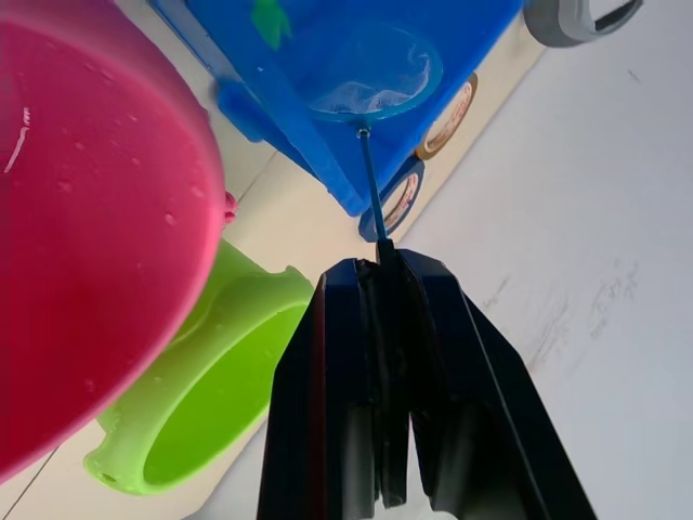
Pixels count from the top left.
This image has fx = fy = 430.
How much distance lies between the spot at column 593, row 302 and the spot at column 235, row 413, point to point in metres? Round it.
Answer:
0.50 m.
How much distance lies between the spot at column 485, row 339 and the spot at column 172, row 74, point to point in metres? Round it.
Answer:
0.08 m.
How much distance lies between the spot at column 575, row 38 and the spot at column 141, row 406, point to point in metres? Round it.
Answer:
0.48 m.
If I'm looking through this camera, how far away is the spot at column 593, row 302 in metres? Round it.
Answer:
0.55 m.
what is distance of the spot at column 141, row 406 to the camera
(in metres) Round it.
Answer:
0.14 m.
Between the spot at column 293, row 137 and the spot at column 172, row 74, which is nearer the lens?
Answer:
The spot at column 172, row 74.
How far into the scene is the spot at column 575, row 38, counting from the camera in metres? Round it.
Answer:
0.41 m.
